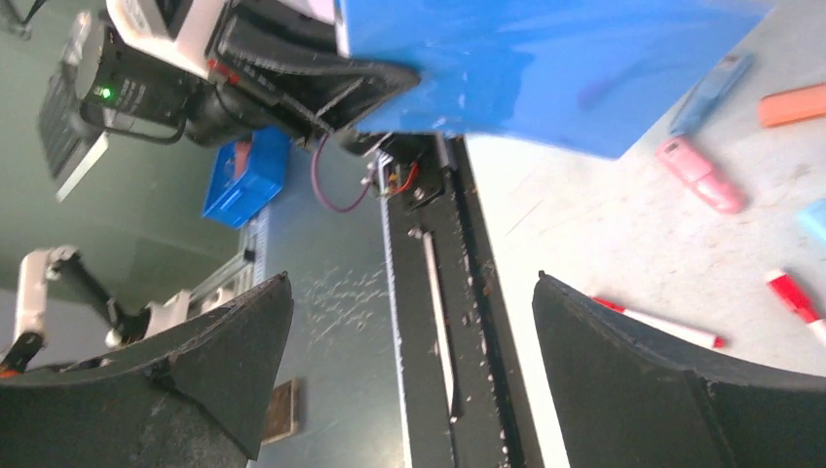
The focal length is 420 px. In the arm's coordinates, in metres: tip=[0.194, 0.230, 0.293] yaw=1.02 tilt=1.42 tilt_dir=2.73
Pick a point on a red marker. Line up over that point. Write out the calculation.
Red marker: pixel (787, 290)
Spot straight below the gripper: (642, 373)
Offset right in the image ~ 0.108 m
Offset up in the image ~ 0.043 m
Image right, in the arm's axes = (cos(yaw), sin(yaw)) = (cos(1.02), sin(1.02)) = (0.523, 0.852)
Image up, in the arm's axes = (-sin(yaw), cos(yaw)) = (-0.852, 0.523)
Move = offset right * image right + offset up * image up = 0.108 * (0.523, 0.852) + 0.043 * (-0.852, 0.523) = (0.020, 0.115) m
New position = tip + move = (0.194, 0.230) + (0.020, 0.115) = (0.214, 0.345) m
Distance to move = sqrt(0.020**2 + 0.115**2) = 0.117 m
Lined up before the move (within 0.02 m)? 0.117 >= 0.02, so no
